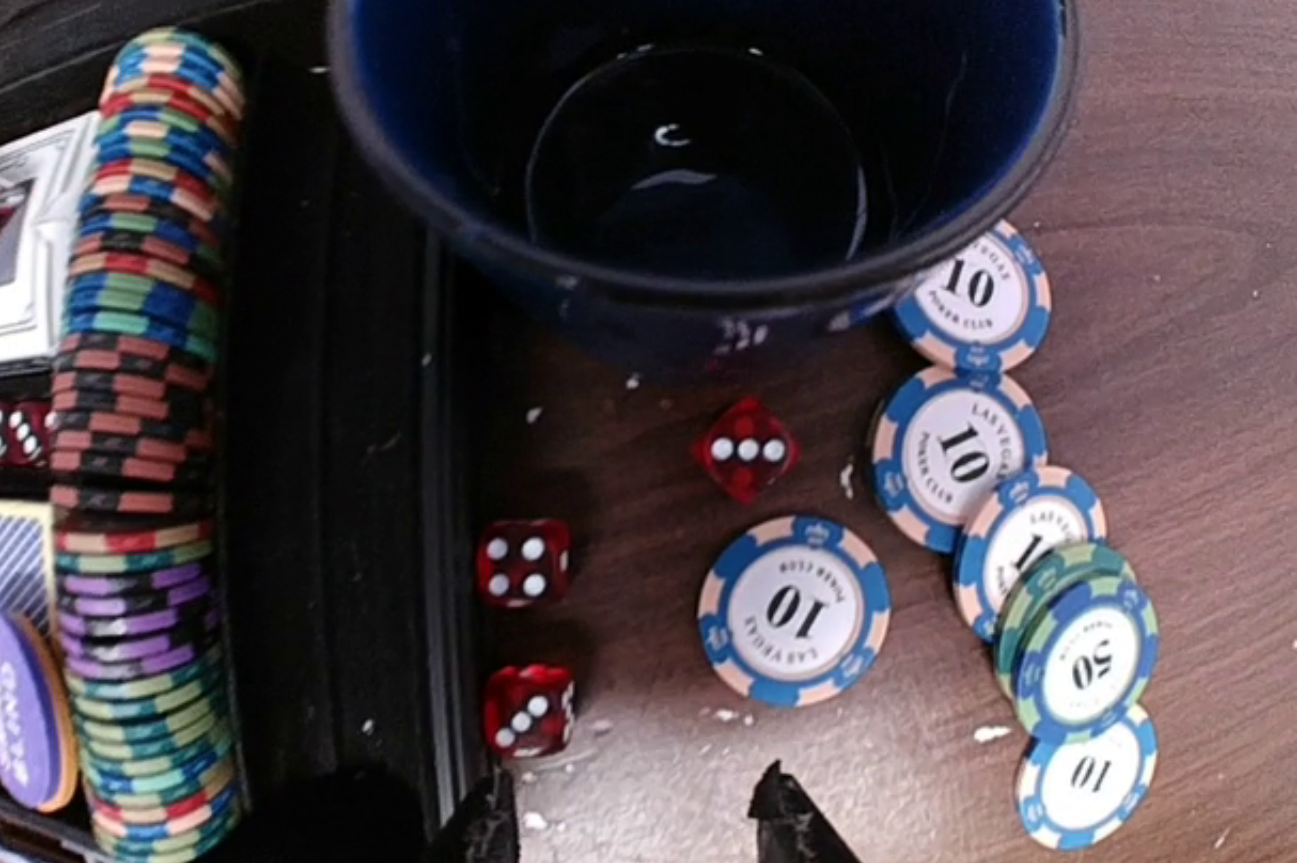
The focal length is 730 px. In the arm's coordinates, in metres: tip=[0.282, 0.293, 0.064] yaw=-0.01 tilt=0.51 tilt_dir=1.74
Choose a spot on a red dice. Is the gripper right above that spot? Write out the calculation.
Red dice: at (530, 703)
Going straight down, the gripper lands at: (660, 704)
Offset right in the image: about -0.024 m
Offset up in the image: about 0.004 m
Image right, in the arm's axes = (cos(yaw), sin(yaw)) = (cos(-0.01), sin(-0.01)) = (1.000, -0.010)
Image up, in the arm's axes = (-sin(yaw), cos(yaw)) = (0.010, 1.000)
Move = offset right * image right + offset up * image up = -0.024 * (1.000, -0.010) + 0.004 * (0.010, 1.000) = (-0.024, 0.004) m
Goal = tip + move = (0.282, 0.293) + (-0.024, 0.004) = (0.258, 0.297) m
Distance to move = sqrt((-0.024)^2 + 0.004^2) = 0.024 m
Lined up (within 0.02 m)? 0.024 >= 0.02, so no
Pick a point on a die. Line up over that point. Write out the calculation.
Die: at (524, 554)
Going straight down, the gripper lands at: (660, 704)
Offset right in the image: about -0.024 m
Offset up in the image: about 0.034 m
Image right, in the arm's axes = (cos(yaw), sin(yaw)) = (cos(-0.01), sin(-0.01)) = (1.000, -0.010)
Image up, in the arm's axes = (-sin(yaw), cos(yaw)) = (0.010, 1.000)
Move = offset right * image right + offset up * image up = -0.024 * (1.000, -0.010) + 0.034 * (0.010, 1.000) = (-0.024, 0.034) m
Goal = tip + move = (0.282, 0.293) + (-0.024, 0.034) = (0.258, 0.327) m
Distance to move = sqrt((-0.024)^2 + 0.034^2) = 0.042 m
Lined up already (within 0.02 m)? 0.042 >= 0.02, so no
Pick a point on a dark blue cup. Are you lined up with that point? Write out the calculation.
Dark blue cup: at (934, 26)
Going straight down, the gripper lands at: (660, 704)
Offset right in the image: about 0.052 m
Offset up in the image: about 0.119 m
Image right, in the arm's axes = (cos(yaw), sin(yaw)) = (cos(-0.01), sin(-0.01)) = (1.000, -0.010)
Image up, in the arm's axes = (-sin(yaw), cos(yaw)) = (0.010, 1.000)
Move = offset right * image right + offset up * image up = 0.052 * (1.000, -0.010) + 0.119 * (0.010, 1.000) = (0.053, 0.118) m
Goal = tip + move = (0.282, 0.293) + (0.053, 0.118) = (0.335, 0.411) m
Distance to move = sqrt(0.053^2 + 0.118^2) = 0.129 m
Lined up (within 0.02 m)? 0.129 >= 0.02, so no
